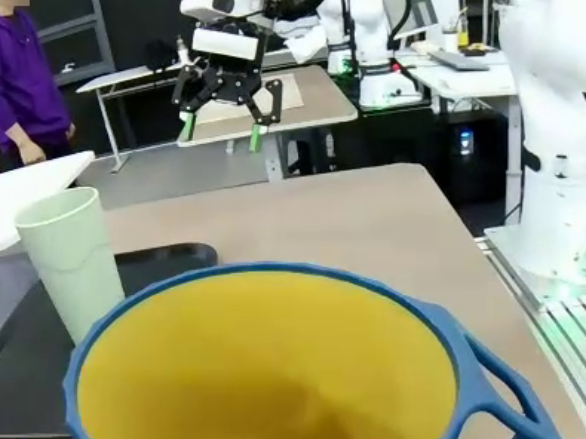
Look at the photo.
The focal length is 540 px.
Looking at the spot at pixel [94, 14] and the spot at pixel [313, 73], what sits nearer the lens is the spot at pixel [313, 73].
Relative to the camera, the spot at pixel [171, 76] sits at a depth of 403 cm.
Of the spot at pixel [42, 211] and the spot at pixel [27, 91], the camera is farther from the spot at pixel [27, 91].
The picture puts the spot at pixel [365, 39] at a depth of 181 cm.
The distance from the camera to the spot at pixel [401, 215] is 72 cm.
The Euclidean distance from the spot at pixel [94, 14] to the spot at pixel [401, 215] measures 445 cm.
